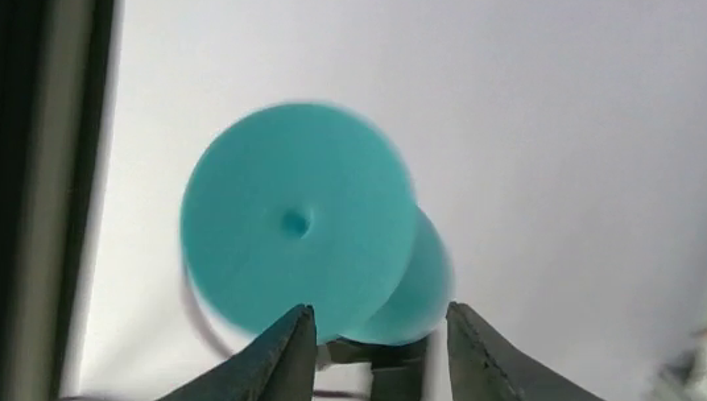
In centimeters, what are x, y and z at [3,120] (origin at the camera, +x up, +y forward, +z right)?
(28.4, 214.1, -126.3)

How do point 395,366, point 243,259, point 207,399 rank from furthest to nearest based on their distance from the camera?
1. point 395,366
2. point 243,259
3. point 207,399

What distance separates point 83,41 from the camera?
7.727ft

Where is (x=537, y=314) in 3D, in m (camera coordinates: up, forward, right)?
(-0.177, 0.860, 0.286)

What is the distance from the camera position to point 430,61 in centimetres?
83.0

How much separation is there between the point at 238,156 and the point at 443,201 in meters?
0.703

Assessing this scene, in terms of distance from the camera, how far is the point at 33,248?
2.421 m

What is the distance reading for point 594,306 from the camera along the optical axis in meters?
0.849

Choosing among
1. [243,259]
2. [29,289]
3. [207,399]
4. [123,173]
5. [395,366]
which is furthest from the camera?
[29,289]

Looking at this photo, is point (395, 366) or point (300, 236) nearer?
point (300, 236)

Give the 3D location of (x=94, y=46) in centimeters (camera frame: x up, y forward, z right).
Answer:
(60.8, 236.7, -102.9)

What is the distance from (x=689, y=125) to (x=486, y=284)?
371 mm

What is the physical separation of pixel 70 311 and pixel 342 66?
2.168 meters

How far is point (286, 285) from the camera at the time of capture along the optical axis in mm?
168

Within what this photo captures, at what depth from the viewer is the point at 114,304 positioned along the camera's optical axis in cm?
93.4

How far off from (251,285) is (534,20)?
0.752 meters

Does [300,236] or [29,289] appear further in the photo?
[29,289]

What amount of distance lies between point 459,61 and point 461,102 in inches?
2.26

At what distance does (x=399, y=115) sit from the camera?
0.844 meters

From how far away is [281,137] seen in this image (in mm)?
170

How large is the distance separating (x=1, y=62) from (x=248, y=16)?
164.6 centimetres

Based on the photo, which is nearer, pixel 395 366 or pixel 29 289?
pixel 395 366

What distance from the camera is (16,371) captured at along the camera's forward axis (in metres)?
2.474
